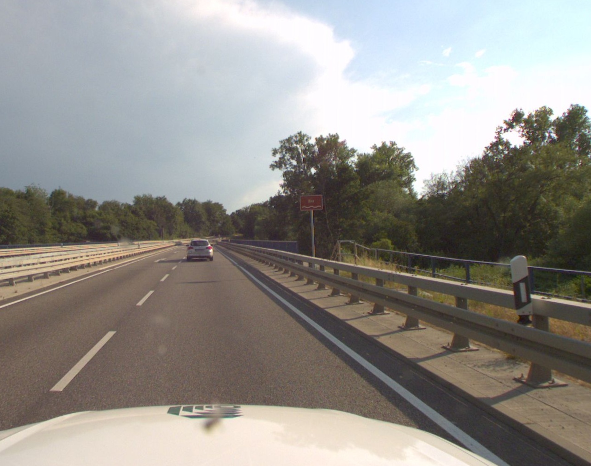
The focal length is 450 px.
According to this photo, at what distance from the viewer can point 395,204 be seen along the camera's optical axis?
79.2m

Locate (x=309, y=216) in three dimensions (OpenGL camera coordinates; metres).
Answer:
(1.41, 2.27, -63.36)

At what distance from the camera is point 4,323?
7199 mm

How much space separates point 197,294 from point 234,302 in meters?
1.96

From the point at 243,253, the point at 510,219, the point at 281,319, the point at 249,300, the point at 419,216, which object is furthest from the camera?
the point at 419,216

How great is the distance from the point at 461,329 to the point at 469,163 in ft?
257

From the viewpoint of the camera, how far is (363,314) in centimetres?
863

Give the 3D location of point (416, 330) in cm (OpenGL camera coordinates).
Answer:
(169, -142, -716)

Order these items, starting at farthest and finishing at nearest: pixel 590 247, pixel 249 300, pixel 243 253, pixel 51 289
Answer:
pixel 590 247, pixel 243 253, pixel 51 289, pixel 249 300

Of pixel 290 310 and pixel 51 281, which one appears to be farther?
pixel 51 281

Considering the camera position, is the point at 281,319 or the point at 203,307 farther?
the point at 203,307

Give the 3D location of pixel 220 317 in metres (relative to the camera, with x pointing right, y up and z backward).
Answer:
(-1.45, -1.58, -8.35)

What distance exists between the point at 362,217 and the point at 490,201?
2139cm

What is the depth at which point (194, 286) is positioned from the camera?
1373 centimetres

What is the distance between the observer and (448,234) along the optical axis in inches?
3043

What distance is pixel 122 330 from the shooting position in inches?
272

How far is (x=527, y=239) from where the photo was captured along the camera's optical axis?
256 ft

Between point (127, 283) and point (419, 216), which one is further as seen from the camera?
point (419, 216)

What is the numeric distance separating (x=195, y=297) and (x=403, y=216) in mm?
65837

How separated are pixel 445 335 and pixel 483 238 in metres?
75.5

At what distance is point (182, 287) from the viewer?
44.6ft

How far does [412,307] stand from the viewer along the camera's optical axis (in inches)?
267

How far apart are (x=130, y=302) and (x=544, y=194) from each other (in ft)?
252
